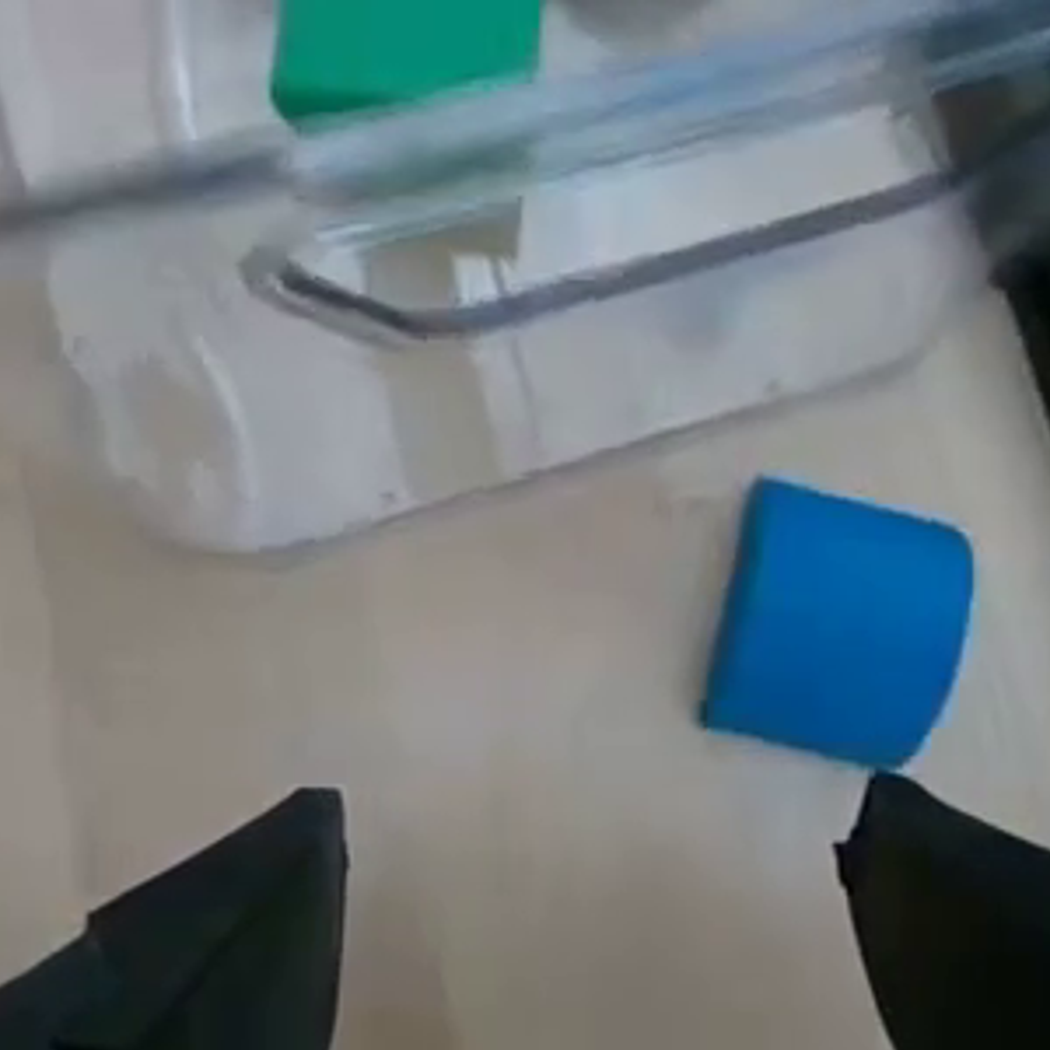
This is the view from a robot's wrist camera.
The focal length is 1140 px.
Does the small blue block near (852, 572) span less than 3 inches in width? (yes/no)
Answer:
yes
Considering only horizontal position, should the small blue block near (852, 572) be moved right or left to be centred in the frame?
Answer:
left
